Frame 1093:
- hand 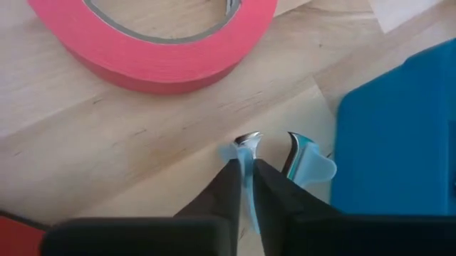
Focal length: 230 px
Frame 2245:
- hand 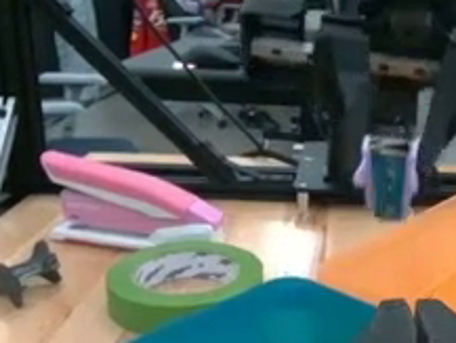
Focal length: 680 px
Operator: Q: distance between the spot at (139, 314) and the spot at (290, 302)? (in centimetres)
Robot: Approx. 13.1 cm
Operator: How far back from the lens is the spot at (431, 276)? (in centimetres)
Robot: Approx. 54.6 cm
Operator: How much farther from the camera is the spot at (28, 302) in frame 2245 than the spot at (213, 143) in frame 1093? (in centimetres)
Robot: 42.5 cm
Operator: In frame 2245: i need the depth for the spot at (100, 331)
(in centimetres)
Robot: Approx. 50.6 cm
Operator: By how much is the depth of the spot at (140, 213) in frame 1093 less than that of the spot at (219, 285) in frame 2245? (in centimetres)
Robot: 41.5 cm
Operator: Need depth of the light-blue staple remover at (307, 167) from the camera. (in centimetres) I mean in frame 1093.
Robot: Approx. 13.5 cm
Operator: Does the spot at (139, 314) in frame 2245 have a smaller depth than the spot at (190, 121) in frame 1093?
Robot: No
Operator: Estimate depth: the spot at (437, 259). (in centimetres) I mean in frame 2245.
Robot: Approx. 54.8 cm
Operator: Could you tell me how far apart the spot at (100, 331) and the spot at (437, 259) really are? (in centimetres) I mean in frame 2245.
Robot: Approx. 27.2 cm
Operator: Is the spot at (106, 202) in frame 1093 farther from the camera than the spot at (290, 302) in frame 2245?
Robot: No
